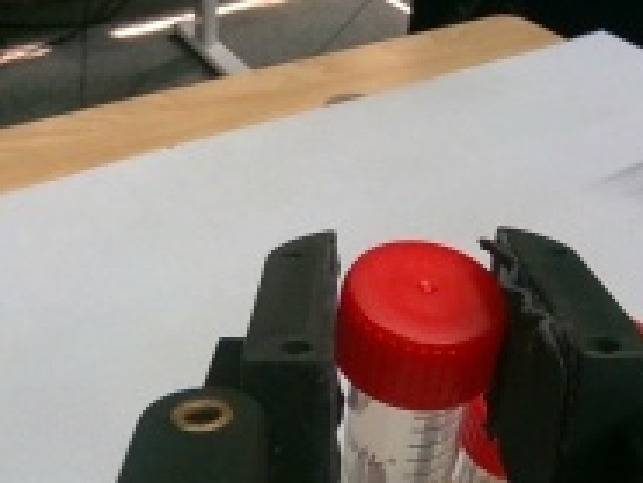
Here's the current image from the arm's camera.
I need the depth offset of pixel (19, 380) relative to the red cap at pixel (415, 321), please. Measure in millimetres. Reply in plain English.
=> Depth-wise, pixel (19, 380) exceeds the red cap at pixel (415, 321) by 212 mm.
What is the distance between the red cap at pixel (415, 321) and pixel (64, 463), measured point to point (millimetres)? Reply in plain English.
=> A straight line from the red cap at pixel (415, 321) to pixel (64, 463) would be 222 mm long.
Hey, which is nearer the camera, pixel (26, 8) or pixel (307, 390)? Reply in plain English.
=> In this photo, of pixel (26, 8) and pixel (307, 390), the one closer to the camera is pixel (307, 390).
I'd like the distance from the camera to pixel (64, 463). Measure in millimetres. Reply in plain English.
=> From the lens, pixel (64, 463) is about 269 mm away.
What distance separates pixel (373, 99) from pixel (550, 189) (millimetres)? Reply in plain English.
=> The direct distance between pixel (373, 99) and pixel (550, 189) works out to 136 mm.
please estimate depth for pixel (206, 19)
Measure in millimetres. Reply in plain English.
=> From the look of it, pixel (206, 19) is 1859 mm from the camera.
Let me know the depth of pixel (550, 189). Measure in millimetres. Reply in plain English.
=> From the look of it, pixel (550, 189) is 438 mm from the camera.
How far away from the viewer does pixel (373, 99) sit (millimetres)? Reply in plain English.
=> From the viewpoint of this photo, pixel (373, 99) is 506 mm away.
